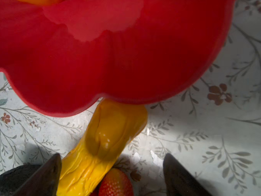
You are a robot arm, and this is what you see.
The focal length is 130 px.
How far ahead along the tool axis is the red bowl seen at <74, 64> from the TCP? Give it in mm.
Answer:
Roughly 61mm.
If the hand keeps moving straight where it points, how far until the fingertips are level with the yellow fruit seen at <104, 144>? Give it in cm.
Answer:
Around 0.9cm to go.
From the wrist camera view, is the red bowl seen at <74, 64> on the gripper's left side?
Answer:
yes
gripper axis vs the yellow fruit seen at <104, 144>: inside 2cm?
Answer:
yes
